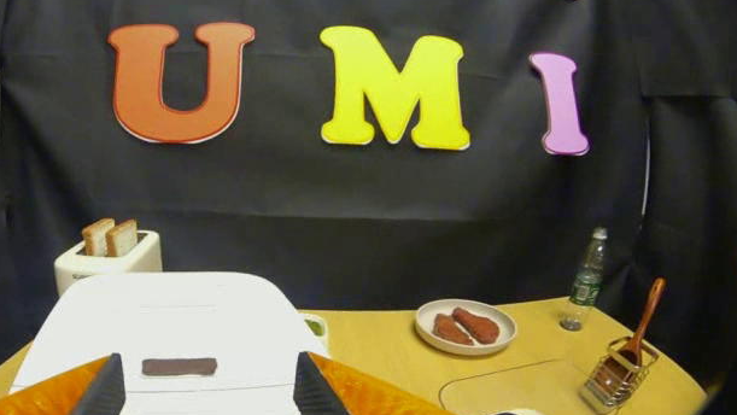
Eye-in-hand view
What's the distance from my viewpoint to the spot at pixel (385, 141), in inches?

30.8in.

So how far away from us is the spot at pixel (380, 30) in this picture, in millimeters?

745mm.

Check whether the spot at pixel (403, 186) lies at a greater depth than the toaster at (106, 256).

Yes.

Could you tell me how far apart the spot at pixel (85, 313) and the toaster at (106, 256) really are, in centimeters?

26.4cm.

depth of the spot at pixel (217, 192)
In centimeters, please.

69.6cm.

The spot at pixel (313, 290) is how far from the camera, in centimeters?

78.8cm.

